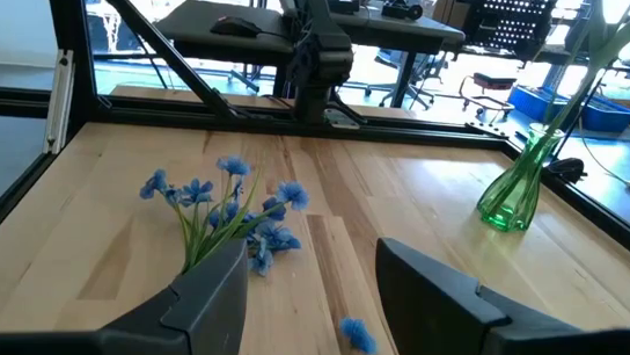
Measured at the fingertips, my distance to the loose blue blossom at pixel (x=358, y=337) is 22cm.
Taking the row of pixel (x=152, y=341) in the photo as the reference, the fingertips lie above it.
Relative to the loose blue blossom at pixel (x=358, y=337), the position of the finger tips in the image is higher.
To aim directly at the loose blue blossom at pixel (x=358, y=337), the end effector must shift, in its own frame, down.
